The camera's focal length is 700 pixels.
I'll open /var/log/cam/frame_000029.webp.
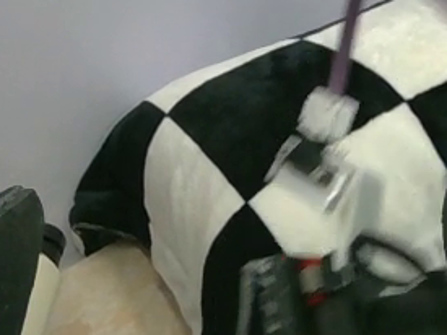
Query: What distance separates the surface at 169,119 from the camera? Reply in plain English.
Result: In this image, the depth of the surface at 169,119 is roughly 63.1 centimetres.
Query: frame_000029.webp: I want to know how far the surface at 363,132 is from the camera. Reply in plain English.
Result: Seen from the camera, the surface at 363,132 lies at a depth of 53.4 centimetres.
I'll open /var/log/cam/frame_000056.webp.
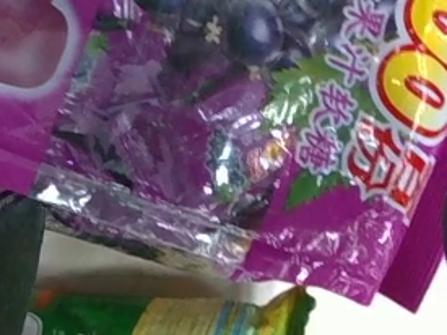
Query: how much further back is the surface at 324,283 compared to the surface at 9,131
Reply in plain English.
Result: Along the optical axis, the surface at 324,283 lies beyond the surface at 9,131 by 2.6 centimetres.
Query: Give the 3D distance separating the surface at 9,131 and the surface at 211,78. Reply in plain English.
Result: The straight-line distance between the surface at 9,131 and the surface at 211,78 is 4.3 centimetres.
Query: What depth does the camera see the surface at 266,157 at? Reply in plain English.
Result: From the lens, the surface at 266,157 is about 15.3 centimetres away.
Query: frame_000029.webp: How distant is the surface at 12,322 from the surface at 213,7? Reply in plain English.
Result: The straight-line distance between the surface at 213,7 and the surface at 12,322 is 65.4 centimetres.
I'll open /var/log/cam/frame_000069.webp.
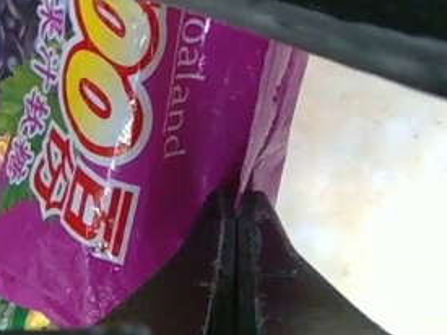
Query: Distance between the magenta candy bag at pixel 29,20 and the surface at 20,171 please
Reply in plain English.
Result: The magenta candy bag at pixel 29,20 and the surface at 20,171 sit about 3.4 centimetres from each other.
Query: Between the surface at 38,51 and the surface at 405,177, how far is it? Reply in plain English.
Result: The surface at 38,51 lies at a distance from the surface at 405,177 of about 12.5 centimetres.
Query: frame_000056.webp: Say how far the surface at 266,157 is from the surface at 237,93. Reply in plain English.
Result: Between the surface at 266,157 and the surface at 237,93, the distance is 1.5 centimetres.
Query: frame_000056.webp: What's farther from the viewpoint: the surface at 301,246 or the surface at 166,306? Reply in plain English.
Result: When the surface at 301,246 and the surface at 166,306 are compared by camera distance, the farther is the surface at 166,306.
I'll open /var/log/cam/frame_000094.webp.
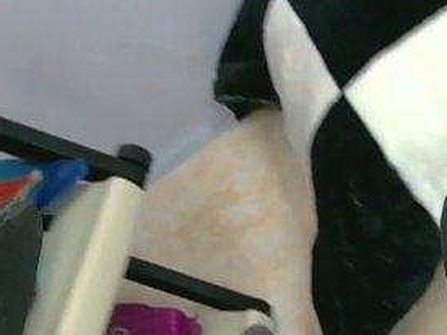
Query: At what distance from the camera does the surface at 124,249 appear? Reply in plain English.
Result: The surface at 124,249 has a depth from the camera of 42.8 centimetres.
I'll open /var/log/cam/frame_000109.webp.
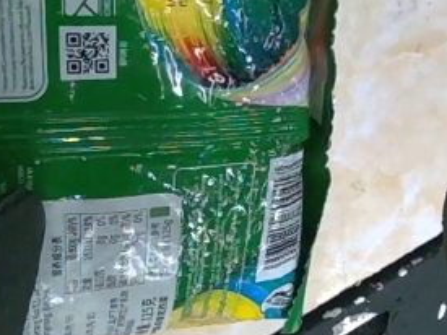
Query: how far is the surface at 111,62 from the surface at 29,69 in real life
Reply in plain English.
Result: Measured in 3D, the distance from the surface at 29,69 to the surface at 111,62 is 1.7 centimetres.
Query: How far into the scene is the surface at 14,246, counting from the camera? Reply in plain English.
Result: The distance between the lens and the surface at 14,246 is 13.3 centimetres.
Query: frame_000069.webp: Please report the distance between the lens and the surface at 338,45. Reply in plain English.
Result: Relative to the camera, the surface at 338,45 sits at a depth of 5.5 centimetres.
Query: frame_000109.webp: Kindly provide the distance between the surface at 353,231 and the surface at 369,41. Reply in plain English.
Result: Straight-line distance, the surface at 353,231 to the surface at 369,41: 6.1 centimetres.
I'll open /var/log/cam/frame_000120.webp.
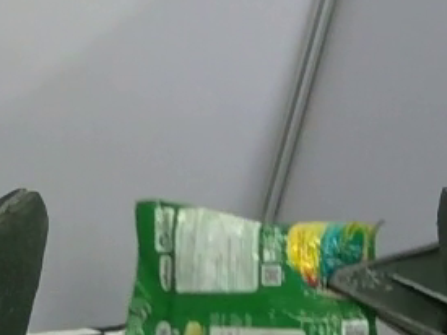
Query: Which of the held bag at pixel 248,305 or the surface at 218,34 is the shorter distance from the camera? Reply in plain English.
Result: Between the surface at 218,34 and the held bag at pixel 248,305, the nearer to the camera turns out to be the held bag at pixel 248,305.
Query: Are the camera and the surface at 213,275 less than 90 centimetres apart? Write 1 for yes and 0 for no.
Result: 1
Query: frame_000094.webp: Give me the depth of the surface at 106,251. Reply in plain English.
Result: Relative to the camera, the surface at 106,251 sits at a depth of 42.0 centimetres.
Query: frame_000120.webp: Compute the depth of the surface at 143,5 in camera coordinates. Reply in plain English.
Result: The distance between the camera and the surface at 143,5 comes out to 92.3 centimetres.
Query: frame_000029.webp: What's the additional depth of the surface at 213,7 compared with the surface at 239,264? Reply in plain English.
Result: Along the optical axis, the surface at 213,7 lies beyond the surface at 239,264 by 25.3 centimetres.
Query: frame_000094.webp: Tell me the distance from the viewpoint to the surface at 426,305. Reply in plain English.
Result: The surface at 426,305 sits 54.8 centimetres from the camera.
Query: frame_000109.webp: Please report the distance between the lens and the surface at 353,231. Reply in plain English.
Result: In camera coordinates, the surface at 353,231 has a depth of 22.6 centimetres.
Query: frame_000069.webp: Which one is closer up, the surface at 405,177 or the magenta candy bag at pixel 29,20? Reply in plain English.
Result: In the depth comparison of the surface at 405,177 and the magenta candy bag at pixel 29,20, the closer one is the magenta candy bag at pixel 29,20.
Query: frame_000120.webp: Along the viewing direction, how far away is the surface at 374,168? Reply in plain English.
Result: The range from the camera to the surface at 374,168 is 109.4 centimetres.
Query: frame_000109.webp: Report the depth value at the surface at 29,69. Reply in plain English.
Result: The photo places the surface at 29,69 at a depth of 14.7 centimetres.
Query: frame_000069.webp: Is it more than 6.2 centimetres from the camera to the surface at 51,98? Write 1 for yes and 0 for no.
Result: 1
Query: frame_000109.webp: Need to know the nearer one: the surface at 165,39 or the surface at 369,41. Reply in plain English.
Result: For the surface at 165,39 versus the surface at 369,41, closer to the camera is the surface at 165,39.
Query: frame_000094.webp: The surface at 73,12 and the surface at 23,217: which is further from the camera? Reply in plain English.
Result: Given the surface at 73,12 and the surface at 23,217, the farther one from the lens is the surface at 73,12.
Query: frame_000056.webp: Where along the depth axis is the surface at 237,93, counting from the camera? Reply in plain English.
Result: From the lens, the surface at 237,93 is about 15.0 centimetres away.
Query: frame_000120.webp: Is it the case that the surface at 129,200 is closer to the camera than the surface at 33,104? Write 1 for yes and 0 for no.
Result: 0
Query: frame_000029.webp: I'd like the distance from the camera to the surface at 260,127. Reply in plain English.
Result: Judging by eye, the surface at 260,127 is 56.3 centimetres from the camera.
